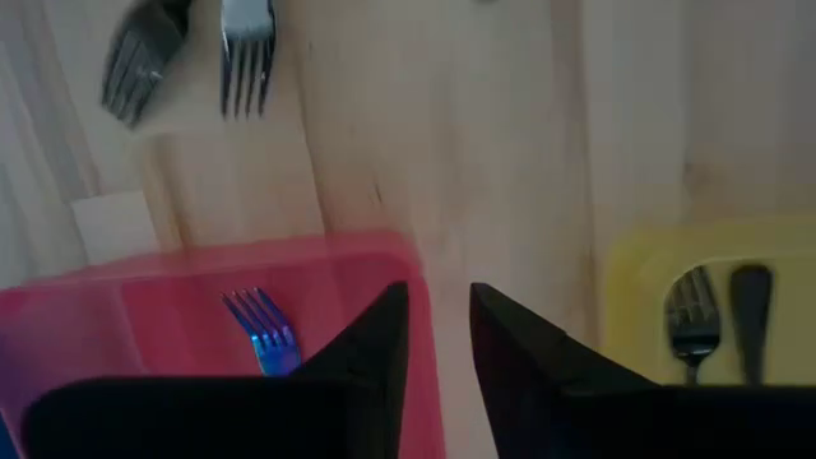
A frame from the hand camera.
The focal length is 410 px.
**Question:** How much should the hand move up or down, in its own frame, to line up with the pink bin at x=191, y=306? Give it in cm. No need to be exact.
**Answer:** 6 cm down

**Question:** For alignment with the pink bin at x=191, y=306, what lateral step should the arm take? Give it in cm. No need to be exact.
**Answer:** 13 cm left

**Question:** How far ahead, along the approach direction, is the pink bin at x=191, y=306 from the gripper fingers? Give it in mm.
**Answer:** 106 mm

